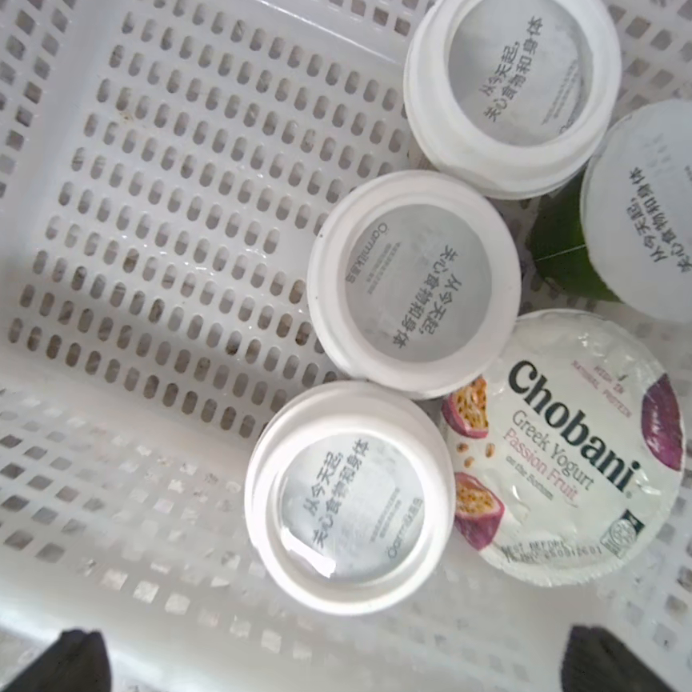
Using the basket @ [38, 100] as the anchor, say whether the white-lidded yogurt cup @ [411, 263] is right or left of it in the image.
=> Right.
Is the white-lidded yogurt cup too wide relative to a 20 cm gripper opening? Answer yes or no.
=> No.
Up or down in the image: which way must the white-lidded yogurt cup move to reach the basket @ [38, 100]?
=> Up.
